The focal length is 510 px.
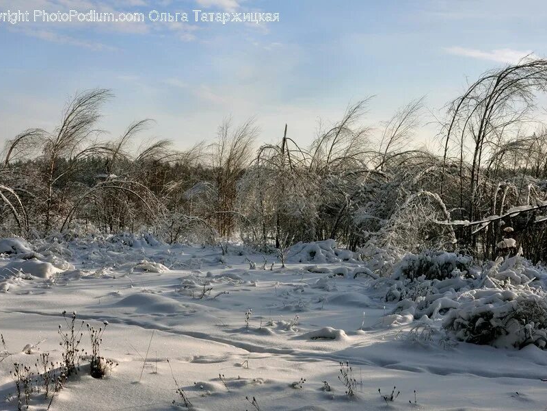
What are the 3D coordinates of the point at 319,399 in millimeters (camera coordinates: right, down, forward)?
(296, 1238, 3265)

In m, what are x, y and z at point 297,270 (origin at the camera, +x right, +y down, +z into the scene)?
(0.42, 1.12, 8.86)

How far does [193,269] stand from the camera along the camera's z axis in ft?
29.3

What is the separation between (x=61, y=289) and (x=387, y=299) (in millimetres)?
4375

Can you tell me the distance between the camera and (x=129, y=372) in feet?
12.0

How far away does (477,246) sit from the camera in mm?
10040

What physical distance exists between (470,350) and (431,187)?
7.55 metres

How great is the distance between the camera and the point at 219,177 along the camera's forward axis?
63.6 ft

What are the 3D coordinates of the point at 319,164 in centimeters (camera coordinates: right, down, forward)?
(134, -118, 1475)

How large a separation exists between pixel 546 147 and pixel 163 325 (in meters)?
10.2

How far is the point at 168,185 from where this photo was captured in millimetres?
19382

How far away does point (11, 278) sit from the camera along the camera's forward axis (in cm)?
727

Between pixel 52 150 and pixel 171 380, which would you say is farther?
pixel 52 150

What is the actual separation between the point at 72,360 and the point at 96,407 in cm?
59

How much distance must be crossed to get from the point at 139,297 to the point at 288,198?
632 cm

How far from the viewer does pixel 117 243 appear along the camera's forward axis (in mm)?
10805

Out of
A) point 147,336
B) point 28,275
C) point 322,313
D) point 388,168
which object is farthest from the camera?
point 388,168

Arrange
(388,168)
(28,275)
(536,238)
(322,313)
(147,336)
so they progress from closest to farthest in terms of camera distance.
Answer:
(147,336), (322,313), (28,275), (536,238), (388,168)

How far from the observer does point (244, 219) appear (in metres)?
12.3

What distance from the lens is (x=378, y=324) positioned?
5493 millimetres

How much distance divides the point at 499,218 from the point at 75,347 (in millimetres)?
3232

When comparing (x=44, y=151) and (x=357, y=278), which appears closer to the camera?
(x=357, y=278)

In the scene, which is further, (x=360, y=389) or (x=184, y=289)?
(x=184, y=289)
